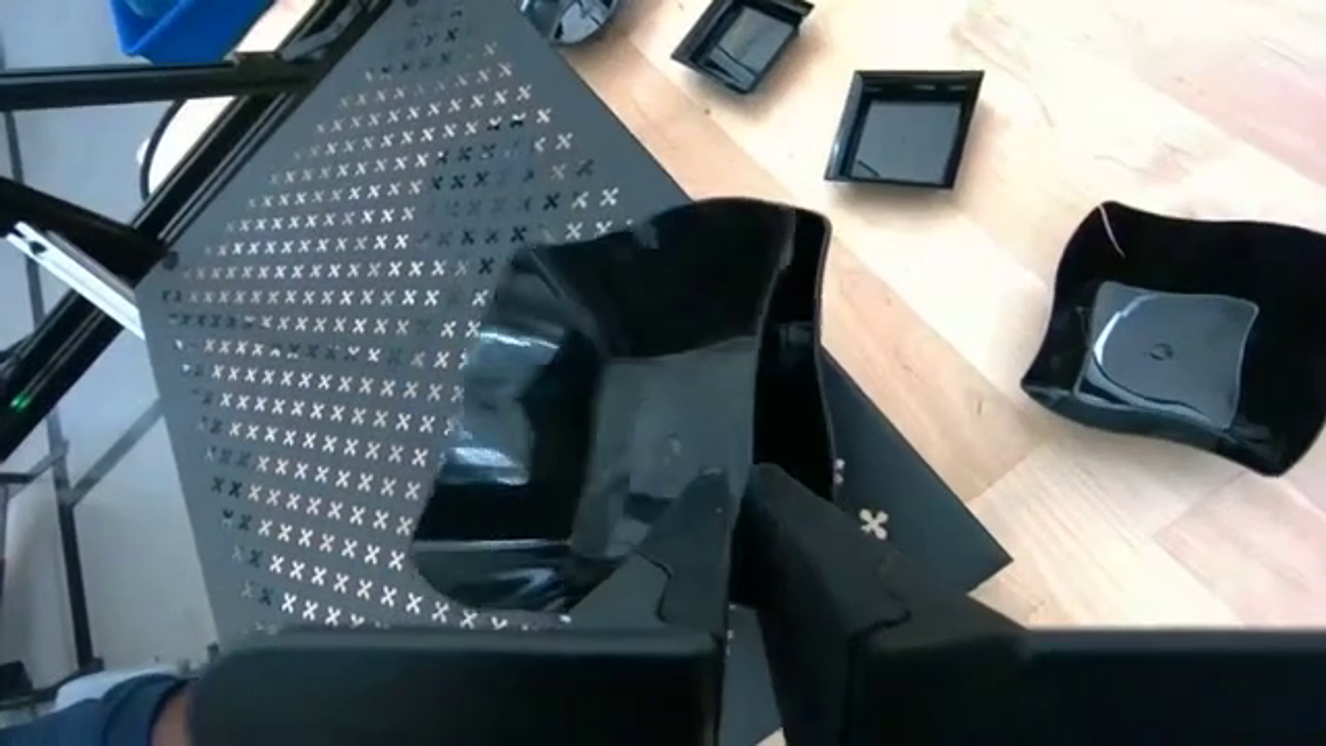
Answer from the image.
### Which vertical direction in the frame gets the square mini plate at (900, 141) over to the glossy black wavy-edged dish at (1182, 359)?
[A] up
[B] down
B

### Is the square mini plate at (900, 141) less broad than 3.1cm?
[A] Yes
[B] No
B

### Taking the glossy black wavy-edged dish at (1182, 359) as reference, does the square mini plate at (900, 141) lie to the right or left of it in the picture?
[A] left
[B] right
A

